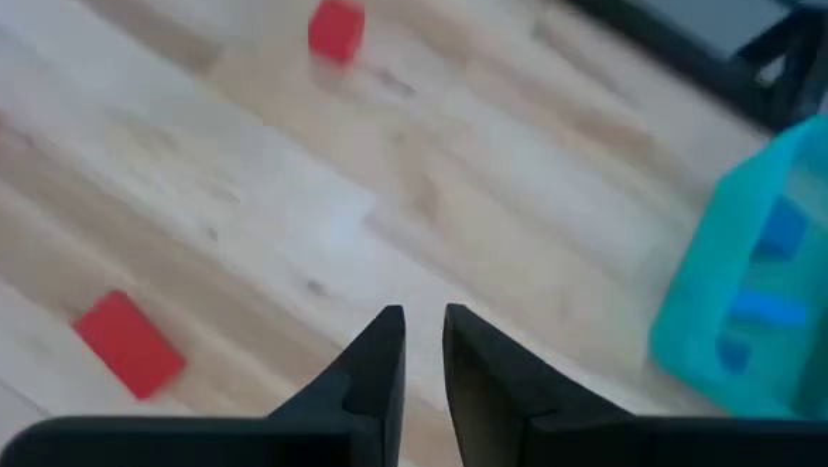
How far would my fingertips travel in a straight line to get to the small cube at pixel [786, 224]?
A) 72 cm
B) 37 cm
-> B)
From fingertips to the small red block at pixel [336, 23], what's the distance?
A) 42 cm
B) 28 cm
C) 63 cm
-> B)
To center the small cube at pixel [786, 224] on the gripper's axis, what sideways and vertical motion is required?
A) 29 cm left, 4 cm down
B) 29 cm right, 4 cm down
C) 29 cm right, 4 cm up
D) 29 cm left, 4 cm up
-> B)
